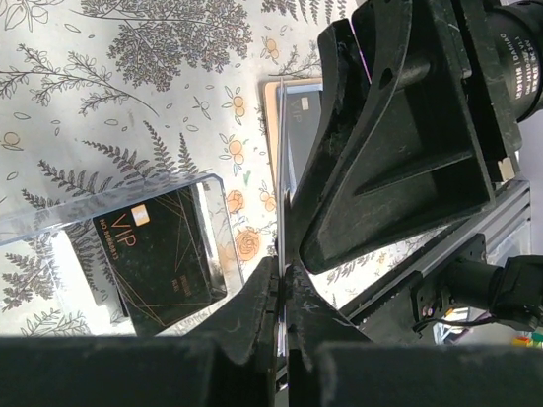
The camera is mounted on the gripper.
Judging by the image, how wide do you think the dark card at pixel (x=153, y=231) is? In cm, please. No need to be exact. 6cm
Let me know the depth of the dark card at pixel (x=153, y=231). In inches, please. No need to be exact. 10in
